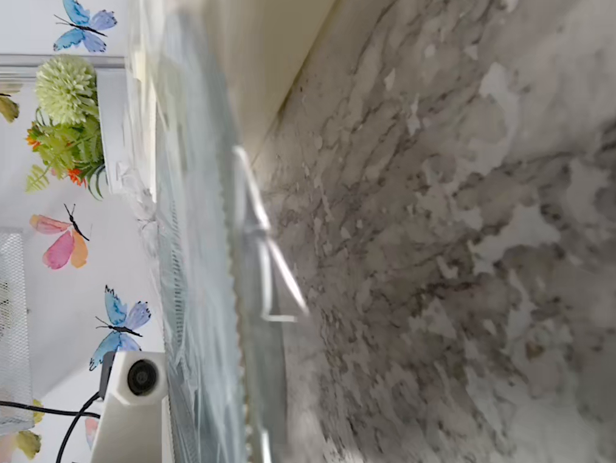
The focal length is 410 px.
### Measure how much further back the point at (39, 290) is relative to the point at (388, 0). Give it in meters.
0.50 m.

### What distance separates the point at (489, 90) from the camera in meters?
0.12 m.

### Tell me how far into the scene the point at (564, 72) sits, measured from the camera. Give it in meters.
0.10 m.

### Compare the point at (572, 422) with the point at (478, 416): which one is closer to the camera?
The point at (572, 422).

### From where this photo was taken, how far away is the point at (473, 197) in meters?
0.13 m.

